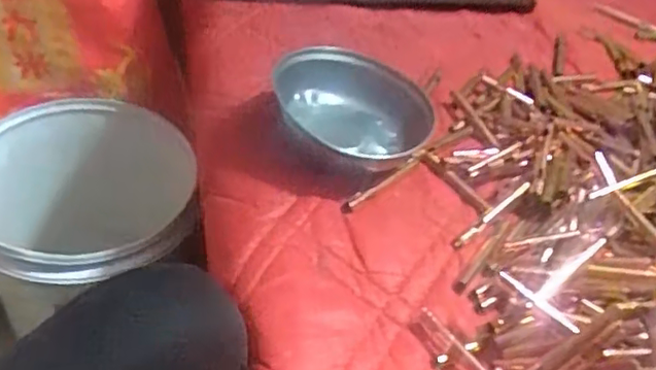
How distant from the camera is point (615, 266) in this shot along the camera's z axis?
0.455 metres

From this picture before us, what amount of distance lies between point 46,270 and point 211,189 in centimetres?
25.0

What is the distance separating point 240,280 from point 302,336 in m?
0.064

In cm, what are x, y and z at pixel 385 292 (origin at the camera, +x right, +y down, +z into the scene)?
(4.2, 7.8, 46.0)

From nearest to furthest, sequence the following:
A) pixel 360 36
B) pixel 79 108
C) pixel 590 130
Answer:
pixel 590 130 < pixel 360 36 < pixel 79 108

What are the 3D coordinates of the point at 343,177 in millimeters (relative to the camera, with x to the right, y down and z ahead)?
(12, -6, 512)

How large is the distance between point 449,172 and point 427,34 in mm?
250

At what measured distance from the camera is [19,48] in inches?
31.98

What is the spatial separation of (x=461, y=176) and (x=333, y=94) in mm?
141

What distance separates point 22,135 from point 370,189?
53.0cm

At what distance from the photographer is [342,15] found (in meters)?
0.753

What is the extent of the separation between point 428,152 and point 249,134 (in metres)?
0.200

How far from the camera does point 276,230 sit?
0.482 m

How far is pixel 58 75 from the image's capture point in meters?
0.825

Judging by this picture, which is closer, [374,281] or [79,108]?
[374,281]

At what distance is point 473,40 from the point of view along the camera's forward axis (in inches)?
29.24

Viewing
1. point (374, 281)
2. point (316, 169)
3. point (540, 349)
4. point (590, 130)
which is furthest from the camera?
point (590, 130)

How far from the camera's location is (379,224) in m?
0.504

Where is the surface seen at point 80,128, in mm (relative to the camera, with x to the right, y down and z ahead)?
(-333, -76, 857)

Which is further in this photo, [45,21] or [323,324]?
[45,21]

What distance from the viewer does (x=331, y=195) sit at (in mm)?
515

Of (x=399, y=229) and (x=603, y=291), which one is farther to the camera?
(x=399, y=229)

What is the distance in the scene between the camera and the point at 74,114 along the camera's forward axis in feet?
2.762
